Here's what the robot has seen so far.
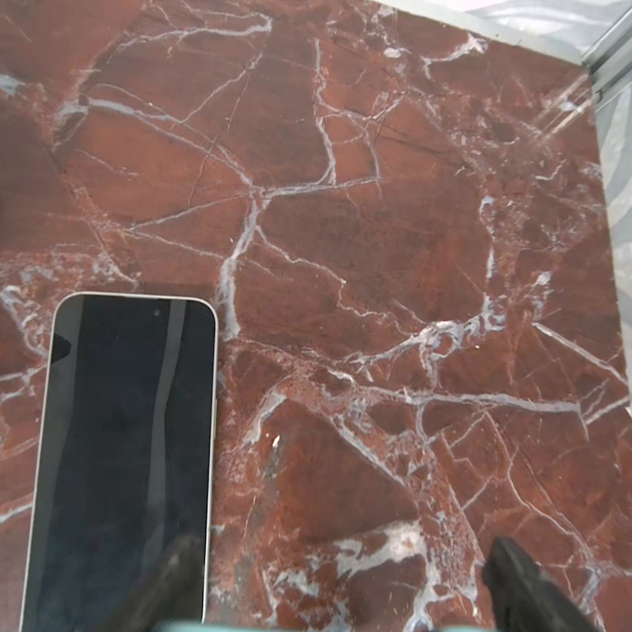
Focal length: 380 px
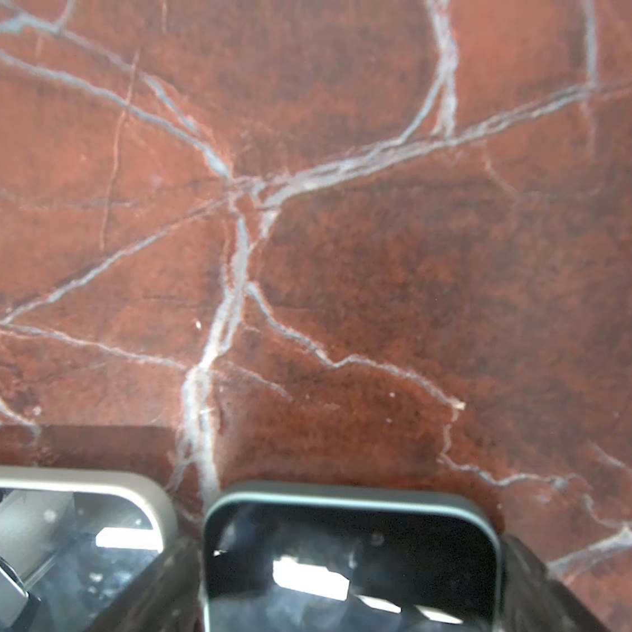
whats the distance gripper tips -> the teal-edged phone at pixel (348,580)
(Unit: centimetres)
The teal-edged phone at pixel (348,580) is located 0.6 cm from the end effector's fingertips.
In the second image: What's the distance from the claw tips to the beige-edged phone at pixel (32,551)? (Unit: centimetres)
Distance from the claw tips to the beige-edged phone at pixel (32,551) is estimated at 7.8 cm.
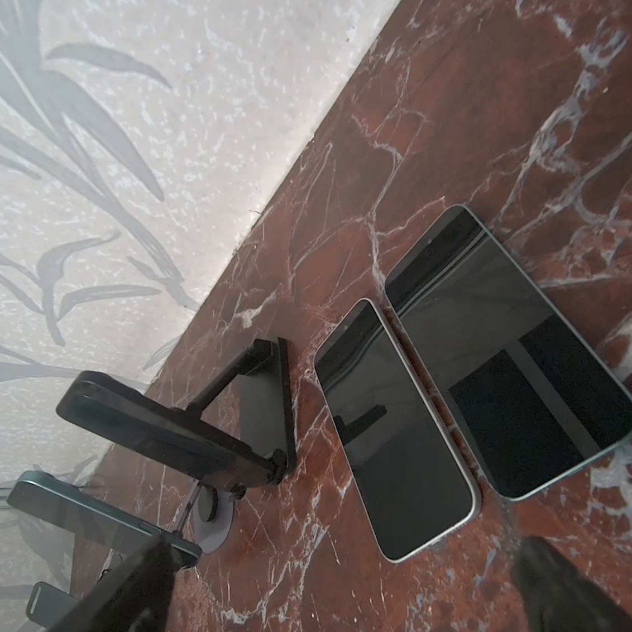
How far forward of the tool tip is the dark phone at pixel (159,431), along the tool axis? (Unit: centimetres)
In the pointing direction, the distance still to close between the jaws and the dark phone at pixel (159,431) is 14.2 cm.
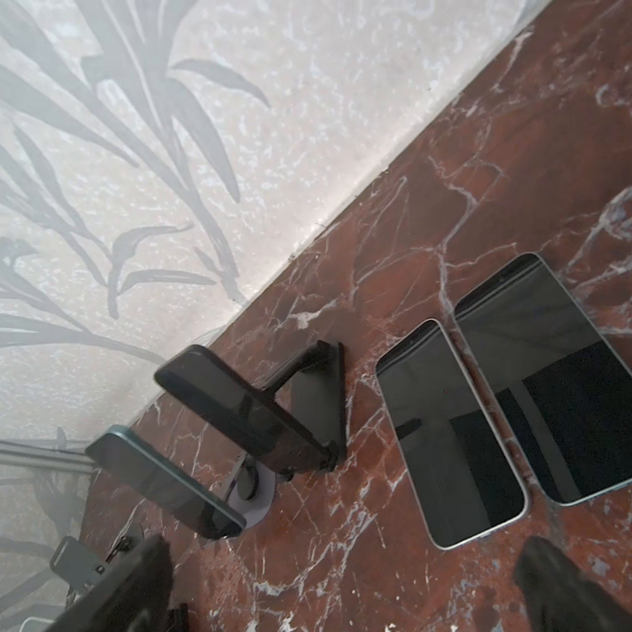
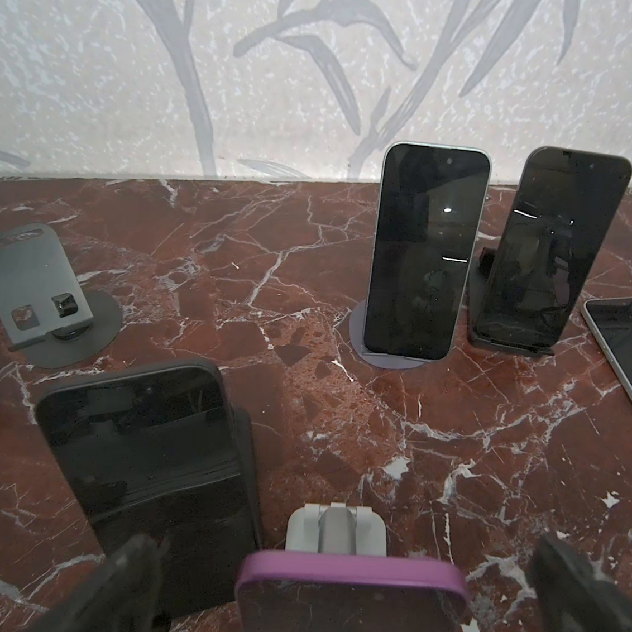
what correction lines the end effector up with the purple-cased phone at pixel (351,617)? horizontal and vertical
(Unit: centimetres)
The in-plane displacement between the gripper axis and the purple-cased phone at pixel (351,617) amounts to 0.5 cm to the right and 4.0 cm down.
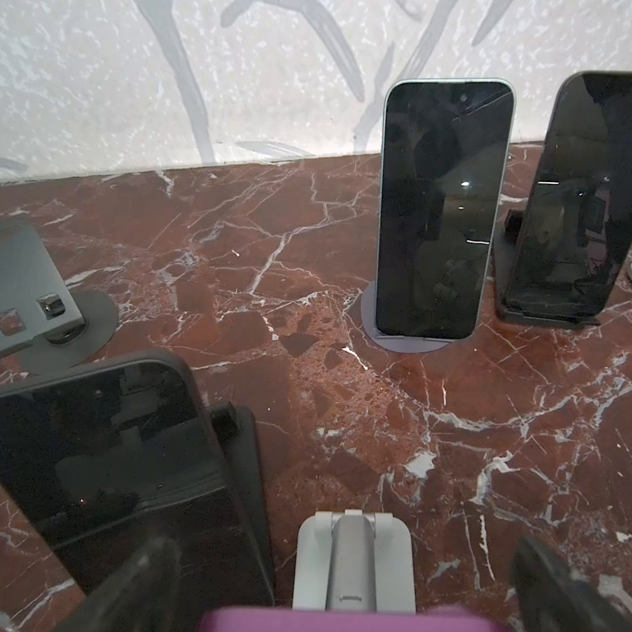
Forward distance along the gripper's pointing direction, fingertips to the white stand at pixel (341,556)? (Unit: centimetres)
Counting only the direction the gripper points, the white stand at pixel (341,556) is ahead of the jaw tips by 5.6 cm.
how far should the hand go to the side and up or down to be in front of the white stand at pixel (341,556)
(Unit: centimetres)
The sideways and vertical offset from the gripper's axis to the white stand at pixel (341,556) is 0.3 cm to the right and 8.1 cm down.
